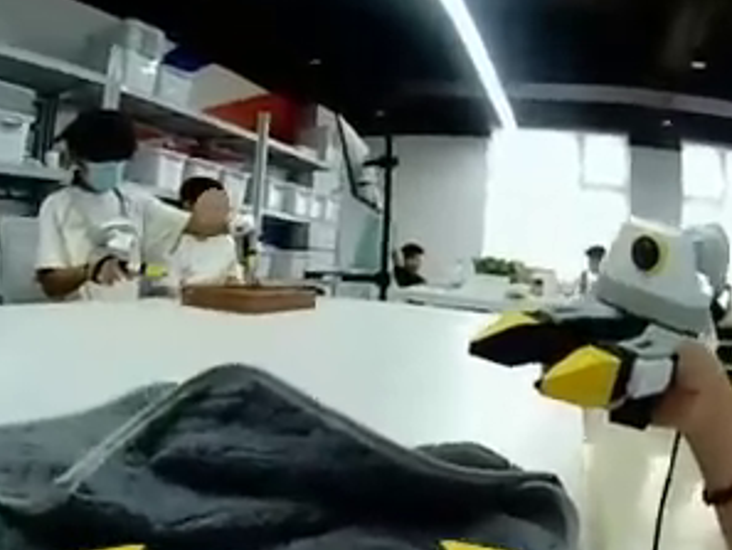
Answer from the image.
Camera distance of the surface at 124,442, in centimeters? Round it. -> 25
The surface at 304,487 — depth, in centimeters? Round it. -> 25
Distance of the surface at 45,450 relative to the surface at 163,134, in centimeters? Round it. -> 379
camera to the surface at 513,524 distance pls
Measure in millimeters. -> 249
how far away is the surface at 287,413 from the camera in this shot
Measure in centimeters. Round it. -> 27
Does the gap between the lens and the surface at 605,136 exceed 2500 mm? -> yes
